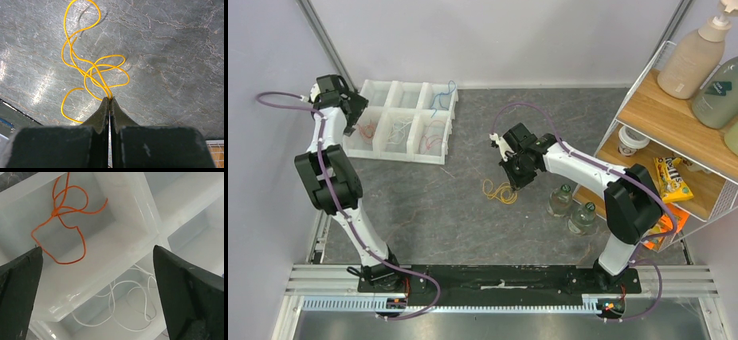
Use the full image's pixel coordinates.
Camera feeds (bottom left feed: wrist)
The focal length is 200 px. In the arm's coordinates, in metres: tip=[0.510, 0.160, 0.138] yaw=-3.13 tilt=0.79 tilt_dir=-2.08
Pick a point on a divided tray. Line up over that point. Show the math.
Divided tray: pixel (138, 201)
Going straight down, the gripper lands at: (55, 224)
Gap right in the image ≈ 0.070 m
Gap up in the image ≈ 0.032 m
Image right, in the arm's axes = (cos(yaw), sin(yaw)) = (cos(-3.13), sin(-3.13)) = (-1.000, -0.012)
Image up, in the arm's axes = (-sin(yaw), cos(yaw)) = (0.012, -1.000)
Move = gap right * image right + gap up * image up = 0.070 * (-1.000, -0.012) + 0.032 * (0.012, -1.000) = (-0.070, -0.033) m
Goal = tip + move = (0.510, 0.160) + (-0.070, -0.033) = (0.440, 0.127) m
Distance to move = sqrt((-0.070)^2 + (-0.033)^2) = 0.077 m
Lined up before the move (within 0.02 m)? 0.077 >= 0.02, so no
